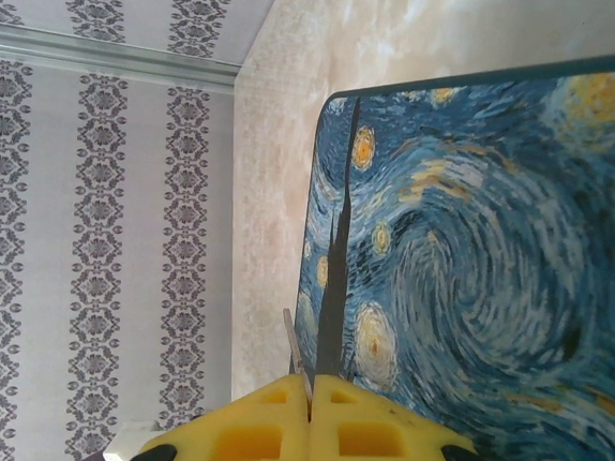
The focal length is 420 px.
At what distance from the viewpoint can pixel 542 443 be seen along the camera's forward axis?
6.4 cm

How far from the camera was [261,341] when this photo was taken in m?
0.49

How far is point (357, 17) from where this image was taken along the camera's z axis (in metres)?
0.29

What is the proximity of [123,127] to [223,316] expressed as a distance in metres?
0.35

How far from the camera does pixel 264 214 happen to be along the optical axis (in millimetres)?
500

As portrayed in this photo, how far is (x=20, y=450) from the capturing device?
60.1 cm

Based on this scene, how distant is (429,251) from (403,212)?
0.044 feet

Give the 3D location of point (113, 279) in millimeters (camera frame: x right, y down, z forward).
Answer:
(-309, 78, 666)

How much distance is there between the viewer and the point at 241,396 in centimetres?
58.9

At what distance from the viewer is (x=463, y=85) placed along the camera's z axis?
0.289 feet

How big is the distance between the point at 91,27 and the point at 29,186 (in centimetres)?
25.3

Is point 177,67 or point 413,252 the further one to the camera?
point 177,67

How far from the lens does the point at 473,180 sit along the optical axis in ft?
0.26

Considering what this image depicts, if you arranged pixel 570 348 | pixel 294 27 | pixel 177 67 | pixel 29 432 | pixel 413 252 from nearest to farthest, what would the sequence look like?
pixel 570 348 → pixel 413 252 → pixel 294 27 → pixel 29 432 → pixel 177 67

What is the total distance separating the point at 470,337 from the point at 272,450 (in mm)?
42

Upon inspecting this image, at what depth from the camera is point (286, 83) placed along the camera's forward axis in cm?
43.6

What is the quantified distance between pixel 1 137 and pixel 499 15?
702 millimetres

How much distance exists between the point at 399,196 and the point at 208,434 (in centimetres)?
6.7

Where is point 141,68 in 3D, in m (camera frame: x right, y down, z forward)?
(-0.271, -0.266, 0.693)

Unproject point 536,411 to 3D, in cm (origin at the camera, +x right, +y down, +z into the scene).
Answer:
(3.6, 2.9, 6.6)

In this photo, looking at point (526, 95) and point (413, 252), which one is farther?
point (413, 252)

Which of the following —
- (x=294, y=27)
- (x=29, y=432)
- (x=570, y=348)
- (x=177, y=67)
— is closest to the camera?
(x=570, y=348)

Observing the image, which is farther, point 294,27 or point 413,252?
point 294,27
